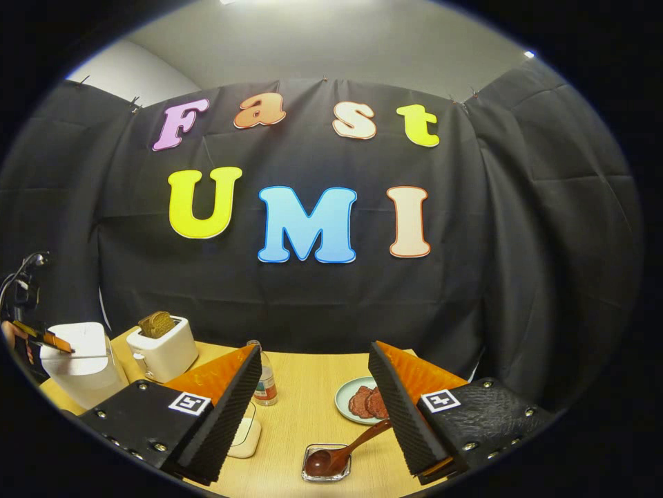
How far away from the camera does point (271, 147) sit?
758 millimetres

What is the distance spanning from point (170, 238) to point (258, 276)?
415 mm

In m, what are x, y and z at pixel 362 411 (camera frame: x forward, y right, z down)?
(0.360, 0.080, 0.405)

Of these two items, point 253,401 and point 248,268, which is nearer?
point 253,401

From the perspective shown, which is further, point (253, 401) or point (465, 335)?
point (465, 335)

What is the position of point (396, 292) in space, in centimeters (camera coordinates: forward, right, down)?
(77.1, 24.0, 17.9)

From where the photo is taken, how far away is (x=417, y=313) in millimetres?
768

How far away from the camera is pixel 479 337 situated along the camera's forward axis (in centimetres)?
73.3

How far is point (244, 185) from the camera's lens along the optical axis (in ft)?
2.452

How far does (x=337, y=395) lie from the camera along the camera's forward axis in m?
0.424

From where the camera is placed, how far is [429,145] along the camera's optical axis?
814 mm

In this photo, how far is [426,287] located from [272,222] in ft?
2.061

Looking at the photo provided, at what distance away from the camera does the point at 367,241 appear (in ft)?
2.549

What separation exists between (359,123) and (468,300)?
37.19 inches

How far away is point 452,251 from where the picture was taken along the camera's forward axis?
0.782m

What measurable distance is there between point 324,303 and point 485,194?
88.2cm

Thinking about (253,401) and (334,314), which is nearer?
(253,401)
